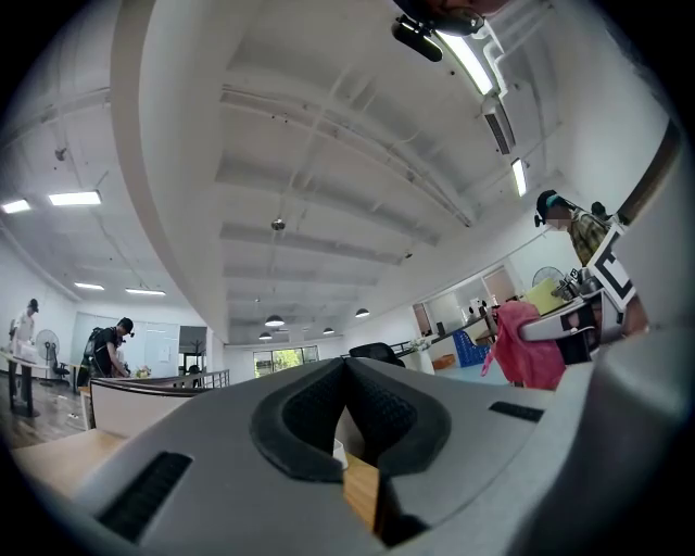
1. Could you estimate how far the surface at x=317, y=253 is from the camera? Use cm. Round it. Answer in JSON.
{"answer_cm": 416}
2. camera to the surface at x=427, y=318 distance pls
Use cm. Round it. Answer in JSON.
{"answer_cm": 539}
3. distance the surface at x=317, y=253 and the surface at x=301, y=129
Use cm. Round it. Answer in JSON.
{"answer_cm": 283}
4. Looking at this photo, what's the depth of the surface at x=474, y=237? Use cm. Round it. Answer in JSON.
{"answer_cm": 383}
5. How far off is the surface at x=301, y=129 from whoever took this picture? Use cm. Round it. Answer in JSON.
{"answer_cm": 163}
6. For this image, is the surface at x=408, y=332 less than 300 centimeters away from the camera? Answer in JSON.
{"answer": false}
